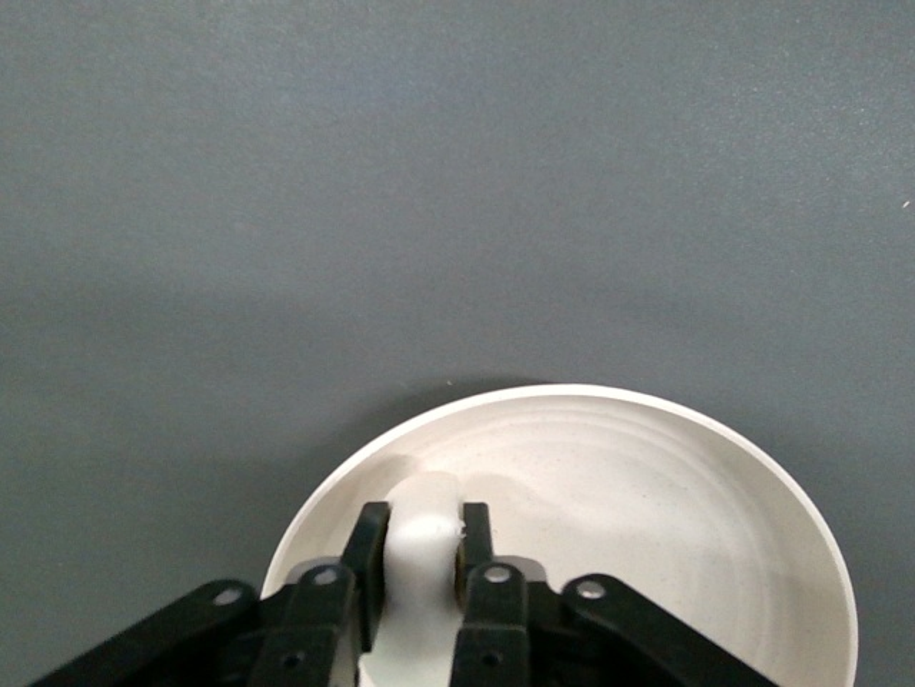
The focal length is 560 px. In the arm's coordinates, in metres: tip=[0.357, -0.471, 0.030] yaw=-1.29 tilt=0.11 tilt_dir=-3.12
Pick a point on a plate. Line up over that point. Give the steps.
Plate: at (618, 483)
Where the gripper would land: (427, 559)
Gap right in the image ~ 0.064 m
Gap up in the image ~ 0.008 m
Image right, in the arm's axes = (cos(yaw), sin(yaw)) = (cos(-1.29), sin(-1.29)) = (0.277, -0.961)
Image up, in the arm's axes = (-sin(yaw), cos(yaw)) = (0.961, 0.277)
Move = gap right * image right + gap up * image up = 0.064 * (0.277, -0.961) + 0.008 * (0.961, 0.277) = (0.025, -0.059) m
Goal = tip + move = (0.357, -0.471) + (0.025, -0.059) = (0.382, -0.530) m
Distance to move = sqrt(0.025**2 + (-0.059)**2) = 0.064 m
Already lined up (within 0.02 m)? 0.064 >= 0.02, so no
